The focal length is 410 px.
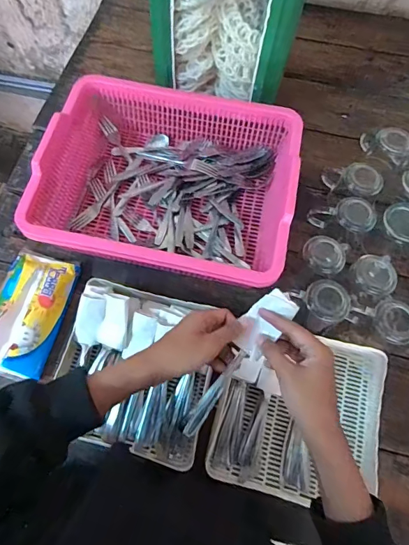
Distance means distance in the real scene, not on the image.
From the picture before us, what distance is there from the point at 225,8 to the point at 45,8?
2.786ft

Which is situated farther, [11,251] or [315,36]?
[315,36]

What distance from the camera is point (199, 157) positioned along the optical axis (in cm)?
70.4

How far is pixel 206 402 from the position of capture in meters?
0.46

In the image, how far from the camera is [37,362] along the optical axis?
594 mm

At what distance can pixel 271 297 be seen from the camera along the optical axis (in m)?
0.45

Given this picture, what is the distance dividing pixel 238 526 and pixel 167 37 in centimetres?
71.6

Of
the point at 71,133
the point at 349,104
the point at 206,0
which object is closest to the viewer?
the point at 206,0

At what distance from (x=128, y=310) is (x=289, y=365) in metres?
0.24

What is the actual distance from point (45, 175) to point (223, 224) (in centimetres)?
29.1

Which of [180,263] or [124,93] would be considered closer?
[180,263]

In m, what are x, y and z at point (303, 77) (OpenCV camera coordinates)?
(0.212, -0.423, 0.842)

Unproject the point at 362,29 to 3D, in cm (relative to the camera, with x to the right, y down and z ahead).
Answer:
(38.6, -59.6, 94.7)

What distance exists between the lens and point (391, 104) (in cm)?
82.3

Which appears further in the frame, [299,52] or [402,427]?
[299,52]

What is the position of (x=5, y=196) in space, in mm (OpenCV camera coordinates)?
(-351, -136, 696)

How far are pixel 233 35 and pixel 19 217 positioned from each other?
43.1cm

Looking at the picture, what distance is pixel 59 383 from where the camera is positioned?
38.2cm

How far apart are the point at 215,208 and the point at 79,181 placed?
24.6 centimetres

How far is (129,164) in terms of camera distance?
27.78 inches

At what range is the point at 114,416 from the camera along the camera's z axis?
1.916 feet

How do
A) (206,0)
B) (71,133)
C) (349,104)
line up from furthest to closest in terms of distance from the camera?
(349,104)
(71,133)
(206,0)

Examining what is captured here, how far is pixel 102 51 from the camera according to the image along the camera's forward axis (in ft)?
2.71
